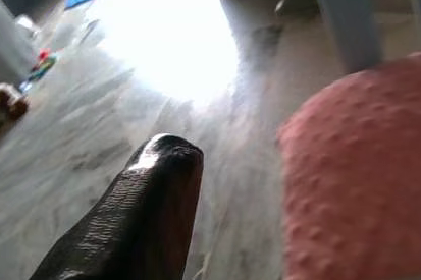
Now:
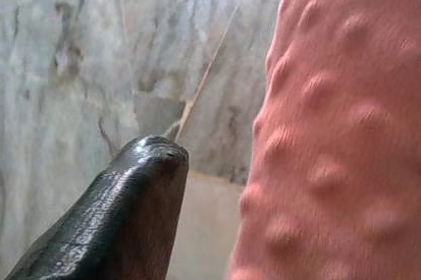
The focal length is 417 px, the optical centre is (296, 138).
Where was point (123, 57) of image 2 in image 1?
hidden
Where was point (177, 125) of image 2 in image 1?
[200, 273]
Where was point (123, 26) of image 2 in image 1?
hidden
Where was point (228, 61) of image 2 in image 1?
[234, 219]
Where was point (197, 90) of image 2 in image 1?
[212, 243]
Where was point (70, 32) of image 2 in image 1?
hidden
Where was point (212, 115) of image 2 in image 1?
[227, 260]
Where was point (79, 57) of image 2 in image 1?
hidden
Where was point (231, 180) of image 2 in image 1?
out of view
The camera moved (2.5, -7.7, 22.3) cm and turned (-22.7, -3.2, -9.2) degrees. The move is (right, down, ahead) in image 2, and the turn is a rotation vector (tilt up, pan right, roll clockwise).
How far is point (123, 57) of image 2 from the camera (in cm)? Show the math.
In image 1: hidden, so can't triangulate
Depth by eye ~ 68.5 cm
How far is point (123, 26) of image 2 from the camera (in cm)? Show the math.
In image 1: hidden, so can't triangulate
Depth by eye ~ 71.3 cm
